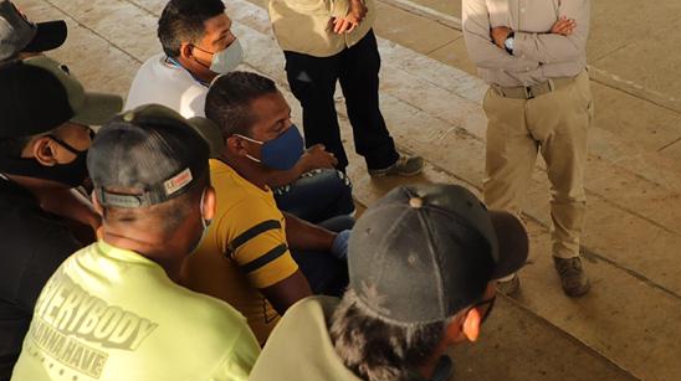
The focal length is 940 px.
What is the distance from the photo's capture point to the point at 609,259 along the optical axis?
4.78 m

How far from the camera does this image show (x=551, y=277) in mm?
4618

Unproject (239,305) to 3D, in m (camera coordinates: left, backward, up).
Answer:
(0.31, -3.03, -0.37)

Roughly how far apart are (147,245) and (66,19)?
6.31 meters

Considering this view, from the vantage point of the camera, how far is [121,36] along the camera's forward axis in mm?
7555

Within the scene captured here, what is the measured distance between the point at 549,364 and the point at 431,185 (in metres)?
1.64

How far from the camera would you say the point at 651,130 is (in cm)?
682

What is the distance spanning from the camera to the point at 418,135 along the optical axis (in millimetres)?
6188

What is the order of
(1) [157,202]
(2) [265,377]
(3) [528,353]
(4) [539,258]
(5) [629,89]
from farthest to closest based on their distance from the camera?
(5) [629,89]
(4) [539,258]
(3) [528,353]
(1) [157,202]
(2) [265,377]

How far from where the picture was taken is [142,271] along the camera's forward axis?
89.2 inches

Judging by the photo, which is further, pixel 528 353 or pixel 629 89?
pixel 629 89

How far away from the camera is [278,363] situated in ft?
6.53

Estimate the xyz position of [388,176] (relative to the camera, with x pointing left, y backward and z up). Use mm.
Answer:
(-288, -5517, 80)

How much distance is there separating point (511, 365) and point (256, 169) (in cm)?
123

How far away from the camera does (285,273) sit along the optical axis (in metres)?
2.98

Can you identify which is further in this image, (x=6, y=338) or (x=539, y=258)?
(x=539, y=258)

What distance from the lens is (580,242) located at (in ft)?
16.3

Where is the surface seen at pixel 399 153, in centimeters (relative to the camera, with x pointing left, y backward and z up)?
(-37, -572, 23)

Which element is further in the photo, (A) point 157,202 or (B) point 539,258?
(B) point 539,258

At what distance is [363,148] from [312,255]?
2085 millimetres

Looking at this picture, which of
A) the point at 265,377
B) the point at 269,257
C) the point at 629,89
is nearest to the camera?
the point at 265,377

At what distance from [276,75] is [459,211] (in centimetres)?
492

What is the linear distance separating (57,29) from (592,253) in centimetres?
294
